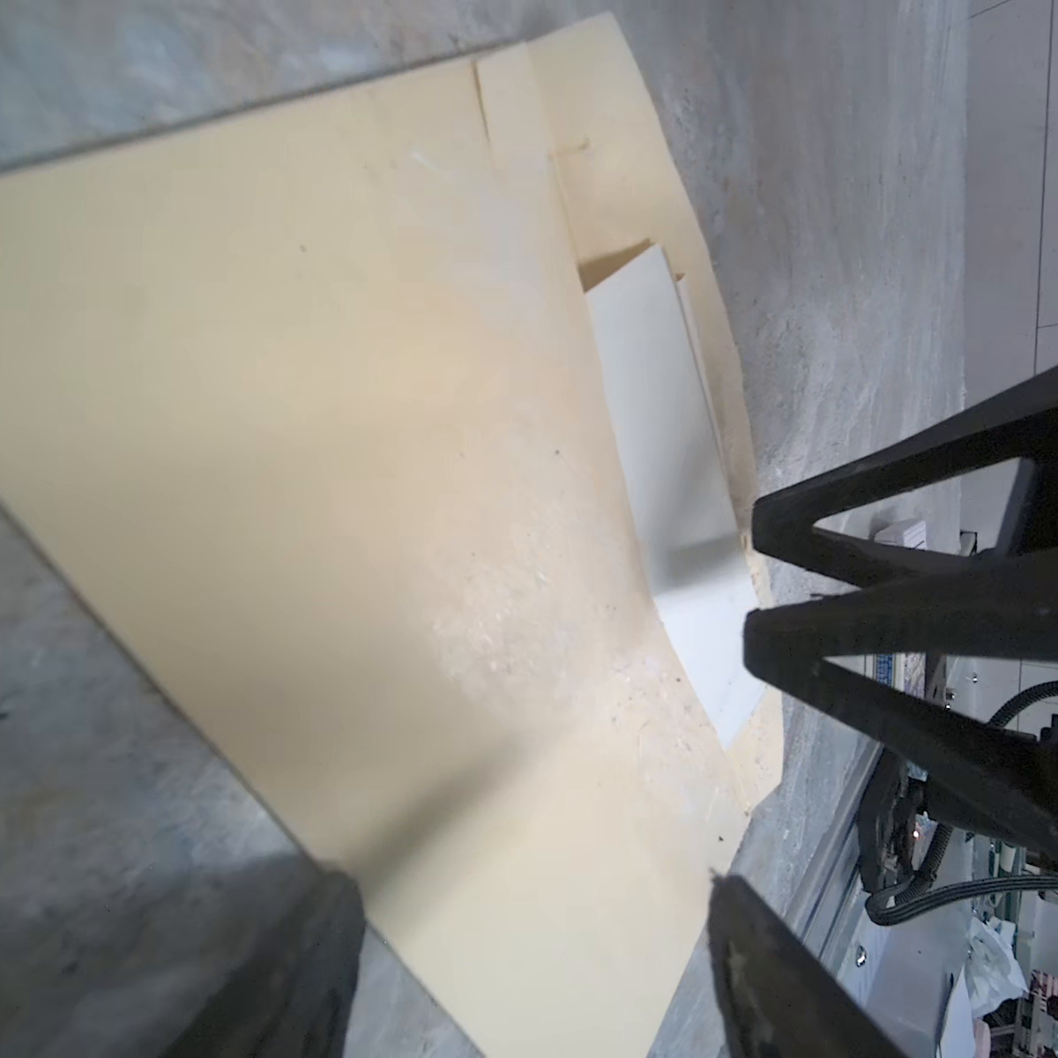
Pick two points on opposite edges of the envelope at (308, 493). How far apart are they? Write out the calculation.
Actual size ~ 13.8 cm
Edges: (214, 122), (437, 999)
Apparent size = sqrt((437 - 214)**2 + (999 - 122)**2) = 905 px
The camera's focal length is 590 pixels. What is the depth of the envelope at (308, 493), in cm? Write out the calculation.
Distance = focal length * actual size / apparent size = 590 * 13.8 / 905 = 9.0 cm
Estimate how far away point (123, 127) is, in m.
0.07
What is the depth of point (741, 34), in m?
0.18
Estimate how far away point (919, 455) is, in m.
0.14
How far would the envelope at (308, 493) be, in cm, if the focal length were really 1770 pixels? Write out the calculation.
Distance = focal length * actual size / apparent size = 1770 * 13.8 / 905 = 27.0 cm
